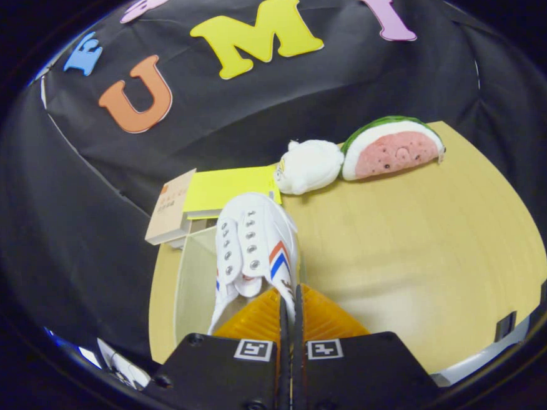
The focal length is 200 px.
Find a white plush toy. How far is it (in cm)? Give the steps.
Pixel: (310, 164)
Endpoints: (277, 167), (340, 167)
Apparent size = 340 - 277 = 63 px
Real size ≈ 16.3 cm
Depth = focal length · real size / apparent size = 200 · 16.3 / 63 = 51.7 cm
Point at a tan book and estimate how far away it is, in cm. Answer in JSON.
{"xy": [168, 226], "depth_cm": 46.4}
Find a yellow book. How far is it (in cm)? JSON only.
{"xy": [215, 186], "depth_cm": 53.2}
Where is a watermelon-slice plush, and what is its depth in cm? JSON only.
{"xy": [393, 143], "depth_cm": 41.2}
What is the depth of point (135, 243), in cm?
73.9
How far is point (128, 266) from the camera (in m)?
0.654
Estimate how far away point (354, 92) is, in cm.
55.3
